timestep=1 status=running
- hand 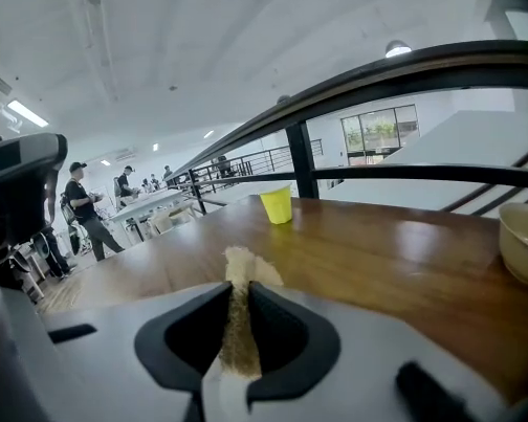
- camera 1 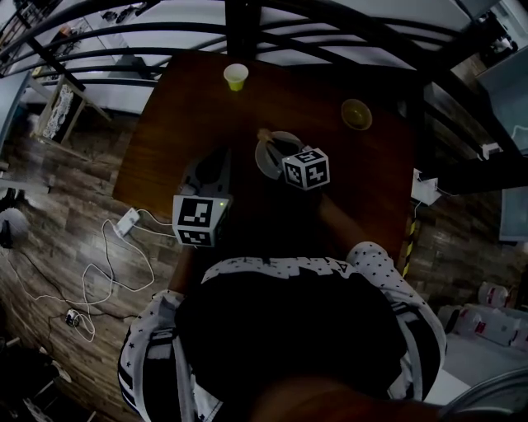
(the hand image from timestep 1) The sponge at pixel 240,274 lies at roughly 10.8 cm from the camera.
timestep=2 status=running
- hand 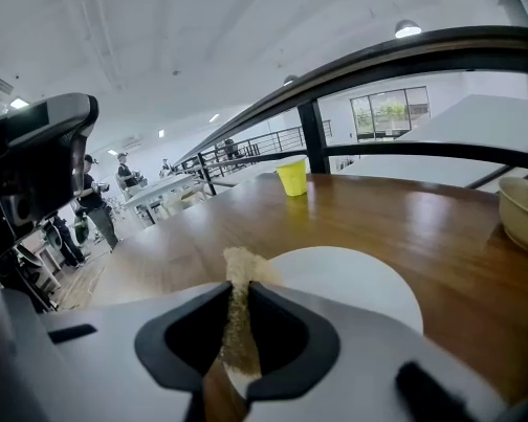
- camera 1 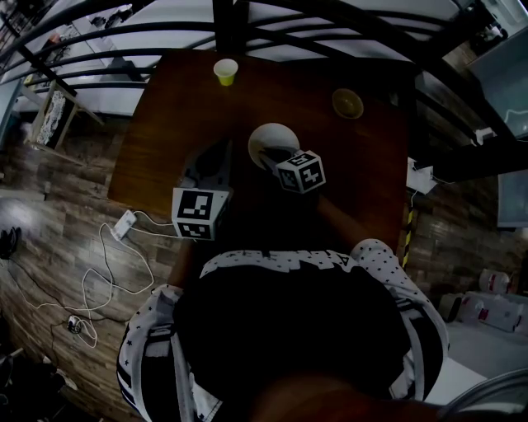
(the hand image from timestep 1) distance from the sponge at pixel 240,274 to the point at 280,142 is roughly 531.0 cm
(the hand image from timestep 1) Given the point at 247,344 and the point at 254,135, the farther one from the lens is the point at 254,135.
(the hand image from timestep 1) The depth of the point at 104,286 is 20.9 cm.
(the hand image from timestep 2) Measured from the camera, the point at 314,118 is 44.6 cm away.
